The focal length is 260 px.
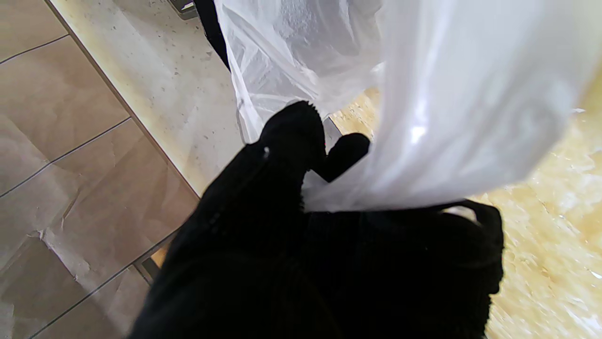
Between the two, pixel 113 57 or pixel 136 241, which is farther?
pixel 113 57

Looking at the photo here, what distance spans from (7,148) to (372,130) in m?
0.644

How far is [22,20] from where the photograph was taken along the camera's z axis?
0.497 metres

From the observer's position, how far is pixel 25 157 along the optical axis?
451 mm

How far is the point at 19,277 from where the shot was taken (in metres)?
0.412

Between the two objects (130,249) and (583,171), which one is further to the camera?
(130,249)

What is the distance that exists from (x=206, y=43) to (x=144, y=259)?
0.464 m

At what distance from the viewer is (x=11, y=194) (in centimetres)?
43.4

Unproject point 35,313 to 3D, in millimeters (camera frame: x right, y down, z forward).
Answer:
(-428, 227, 408)

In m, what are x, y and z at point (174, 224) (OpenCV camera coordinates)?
(-0.235, 0.096, 0.484)

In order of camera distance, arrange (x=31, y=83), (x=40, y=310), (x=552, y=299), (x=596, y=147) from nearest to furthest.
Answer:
(x=596, y=147)
(x=552, y=299)
(x=40, y=310)
(x=31, y=83)

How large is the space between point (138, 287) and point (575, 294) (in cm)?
61.0

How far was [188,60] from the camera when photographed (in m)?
0.552

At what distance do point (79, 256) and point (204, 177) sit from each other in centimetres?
24.5

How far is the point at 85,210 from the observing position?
1.483 feet

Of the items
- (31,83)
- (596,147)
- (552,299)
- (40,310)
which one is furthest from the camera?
(31,83)

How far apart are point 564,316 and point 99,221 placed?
69.3cm

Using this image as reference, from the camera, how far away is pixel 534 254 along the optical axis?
0.924 feet

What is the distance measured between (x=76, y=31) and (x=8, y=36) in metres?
0.118

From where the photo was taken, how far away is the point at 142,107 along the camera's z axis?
511 millimetres

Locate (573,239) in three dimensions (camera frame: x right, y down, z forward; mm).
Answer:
(251, 60, 230)

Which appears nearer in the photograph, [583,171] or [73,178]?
[583,171]

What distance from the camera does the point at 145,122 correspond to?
1.661 feet
